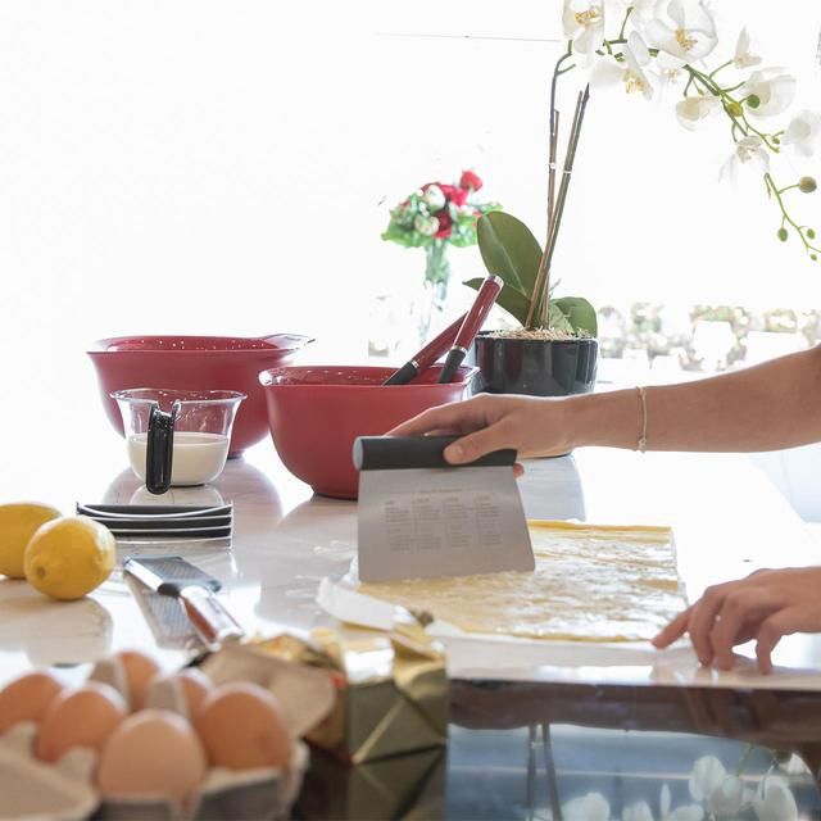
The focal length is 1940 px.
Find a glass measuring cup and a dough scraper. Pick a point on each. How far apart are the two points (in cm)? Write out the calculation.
Glass measuring cup: at (177, 434), depth ≈ 215.0 cm
Dough scraper: at (436, 511), depth ≈ 178.9 cm
Offset across the image ≈ 29.0 cm
Depth offset = 215.0 - 178.9 = 36.1 cm
Straight-line distance = √(offset across the image² + depth offset²) = √(29.0² + 36.1²) = 46.3 cm
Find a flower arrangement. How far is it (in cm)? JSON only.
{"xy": [439, 223], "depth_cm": 407.5}
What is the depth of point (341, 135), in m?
4.426
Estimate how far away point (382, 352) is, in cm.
437.7
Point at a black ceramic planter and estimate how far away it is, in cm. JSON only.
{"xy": [536, 366], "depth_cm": 234.6}
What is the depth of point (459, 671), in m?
1.580
